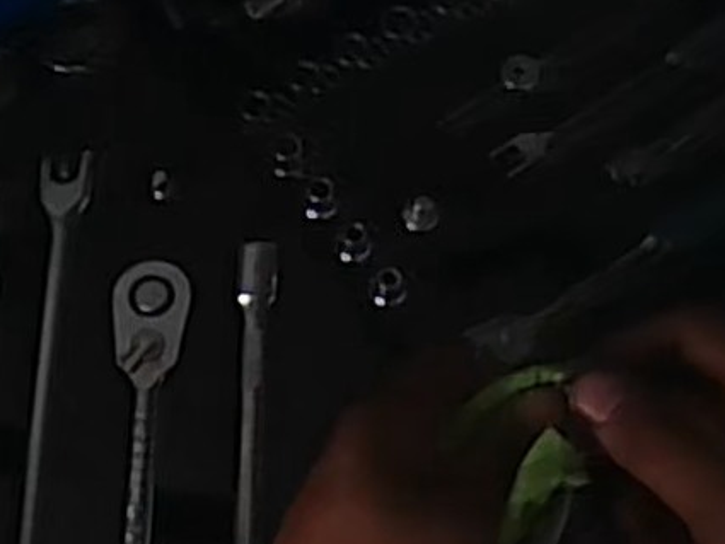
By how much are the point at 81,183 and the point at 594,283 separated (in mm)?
225

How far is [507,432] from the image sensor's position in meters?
0.37

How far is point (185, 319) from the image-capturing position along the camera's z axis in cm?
49.6

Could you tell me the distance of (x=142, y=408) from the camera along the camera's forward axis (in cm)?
48.1

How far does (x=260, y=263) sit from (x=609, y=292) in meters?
0.15

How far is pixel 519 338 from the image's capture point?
49.8cm

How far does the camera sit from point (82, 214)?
515 mm

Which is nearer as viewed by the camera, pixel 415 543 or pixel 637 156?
pixel 415 543

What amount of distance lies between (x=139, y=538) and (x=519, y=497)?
16.9 cm

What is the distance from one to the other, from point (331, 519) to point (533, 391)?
0.258ft

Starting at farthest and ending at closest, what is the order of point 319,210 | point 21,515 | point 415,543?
point 319,210 > point 21,515 > point 415,543

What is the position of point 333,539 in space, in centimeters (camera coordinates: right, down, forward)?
(-0.9, 7.8, 34.9)

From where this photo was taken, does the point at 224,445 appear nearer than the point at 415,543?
No

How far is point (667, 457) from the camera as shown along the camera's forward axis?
0.36 meters

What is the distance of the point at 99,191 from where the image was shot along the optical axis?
520mm

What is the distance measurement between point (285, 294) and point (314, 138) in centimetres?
7.2

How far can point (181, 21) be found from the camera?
0.55m

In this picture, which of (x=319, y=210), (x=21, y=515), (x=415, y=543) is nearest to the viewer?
(x=415, y=543)

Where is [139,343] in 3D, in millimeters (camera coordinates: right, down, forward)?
(-92, 30, 491)

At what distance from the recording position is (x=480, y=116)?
54.4cm

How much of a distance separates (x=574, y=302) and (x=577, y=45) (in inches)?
5.05

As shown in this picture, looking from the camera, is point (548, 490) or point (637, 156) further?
point (637, 156)

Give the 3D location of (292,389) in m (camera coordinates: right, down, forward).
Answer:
(-0.029, 0.048, 0.491)
